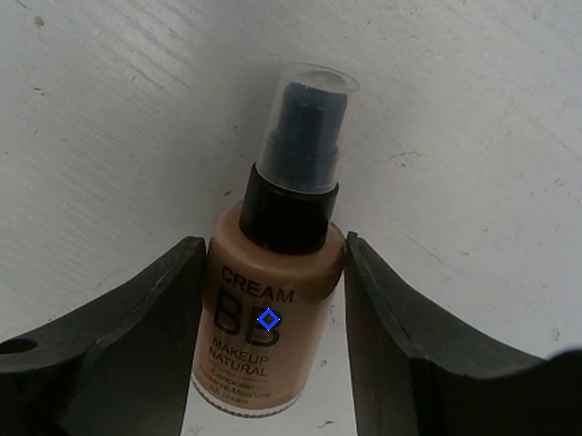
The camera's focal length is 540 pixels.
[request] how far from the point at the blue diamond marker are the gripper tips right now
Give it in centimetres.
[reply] 2 centimeters
